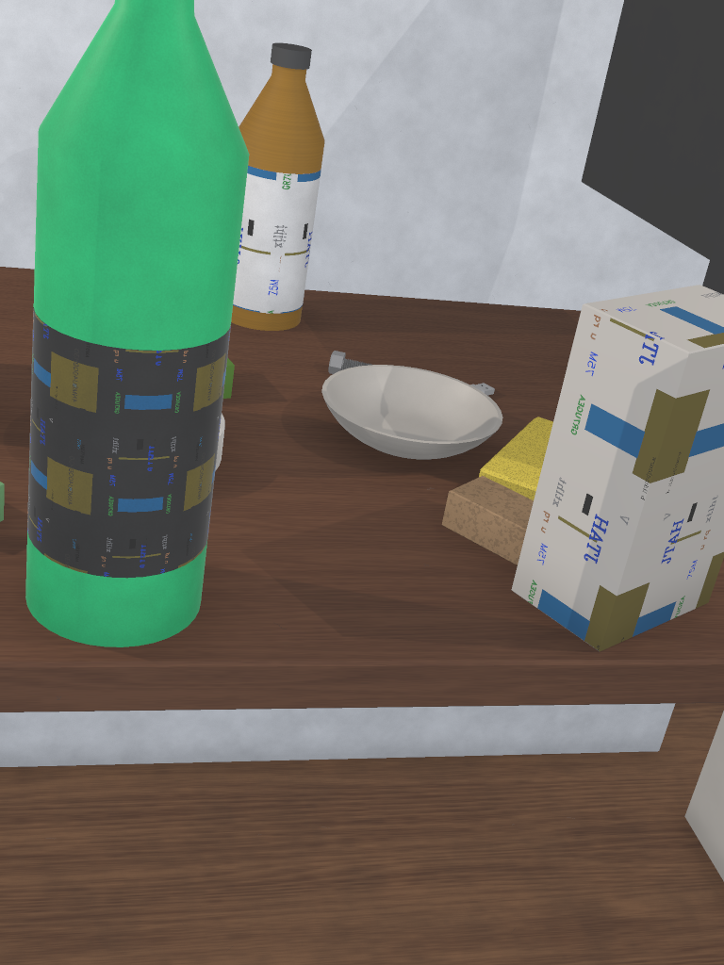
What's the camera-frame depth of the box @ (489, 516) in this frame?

It's about 71.1 cm away.

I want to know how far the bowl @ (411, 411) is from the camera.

It's roughly 86.8 cm from the lens.

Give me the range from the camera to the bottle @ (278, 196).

92.8 cm or so.

